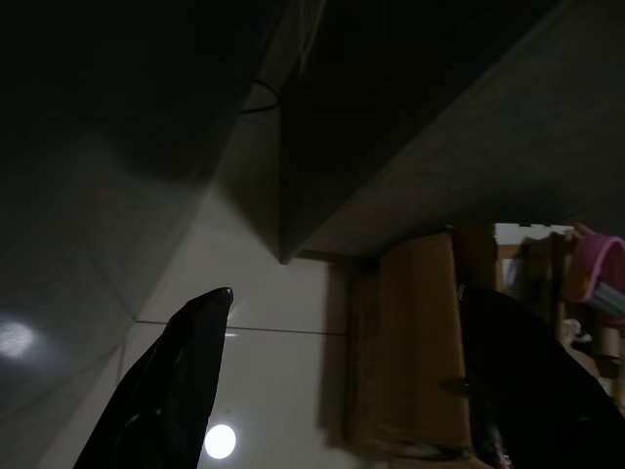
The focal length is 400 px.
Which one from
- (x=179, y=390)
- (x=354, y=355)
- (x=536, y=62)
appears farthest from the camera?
(x=354, y=355)

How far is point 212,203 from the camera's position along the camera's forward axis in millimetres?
855

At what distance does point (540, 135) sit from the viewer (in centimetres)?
42.7

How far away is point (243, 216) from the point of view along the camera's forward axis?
882mm

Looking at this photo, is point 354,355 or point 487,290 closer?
point 487,290

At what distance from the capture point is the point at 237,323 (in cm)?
82.9

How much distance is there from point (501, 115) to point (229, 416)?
2.359 ft

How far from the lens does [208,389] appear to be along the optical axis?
0.301 feet

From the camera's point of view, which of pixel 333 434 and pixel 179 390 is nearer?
pixel 179 390

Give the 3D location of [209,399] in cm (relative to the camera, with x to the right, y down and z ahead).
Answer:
(-2.4, 3.9, 9.2)

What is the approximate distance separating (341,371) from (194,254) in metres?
0.414

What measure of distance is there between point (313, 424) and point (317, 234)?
43.4cm

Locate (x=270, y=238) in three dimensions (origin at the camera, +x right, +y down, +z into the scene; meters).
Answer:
(-0.094, 0.020, 0.893)

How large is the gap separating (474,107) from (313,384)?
2.284 ft

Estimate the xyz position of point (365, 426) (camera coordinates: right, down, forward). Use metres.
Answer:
(0.102, 0.378, 0.759)

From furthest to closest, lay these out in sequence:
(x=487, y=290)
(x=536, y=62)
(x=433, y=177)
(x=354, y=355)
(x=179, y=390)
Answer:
1. (x=354, y=355)
2. (x=433, y=177)
3. (x=536, y=62)
4. (x=487, y=290)
5. (x=179, y=390)

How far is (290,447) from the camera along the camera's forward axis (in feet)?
2.715

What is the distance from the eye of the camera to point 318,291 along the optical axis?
2.994 feet

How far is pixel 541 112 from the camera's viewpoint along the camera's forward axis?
386mm

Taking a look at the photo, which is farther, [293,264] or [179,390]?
[293,264]

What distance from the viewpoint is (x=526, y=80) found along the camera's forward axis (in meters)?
0.344

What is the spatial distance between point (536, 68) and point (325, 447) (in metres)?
0.813

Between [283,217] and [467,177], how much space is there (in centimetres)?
44.9
